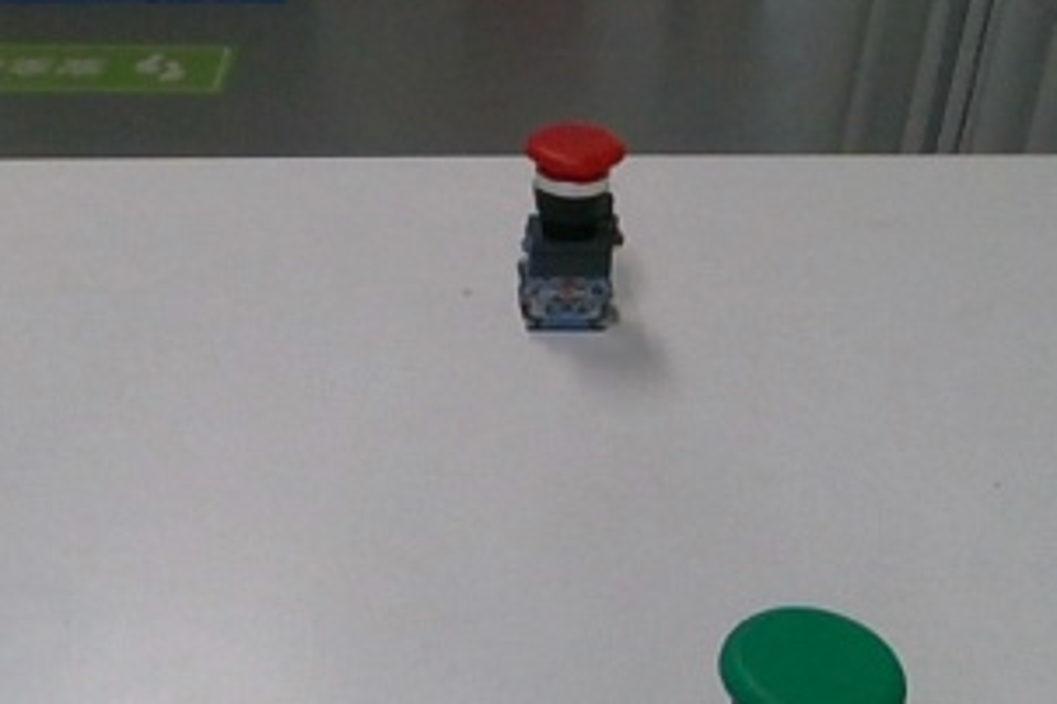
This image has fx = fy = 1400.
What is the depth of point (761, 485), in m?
0.468
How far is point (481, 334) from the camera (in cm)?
54.5
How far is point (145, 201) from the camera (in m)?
0.644
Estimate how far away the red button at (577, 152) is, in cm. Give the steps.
Physical size ≈ 3.6 cm
Endpoints: (526, 152), (624, 152)
Apparent size = 624 - 526 = 98 px
Distance = focal length · physical size / apparent size = 1400 · 3.6 / 98 = 51.4 cm
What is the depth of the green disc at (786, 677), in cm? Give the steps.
Physical size ≈ 3.5 cm
Endpoints: (722, 677), (904, 677)
Apparent size = 904 - 722 = 182 px
Distance = focal length · physical size / apparent size = 1400 · 3.5 / 182 = 26.9 cm
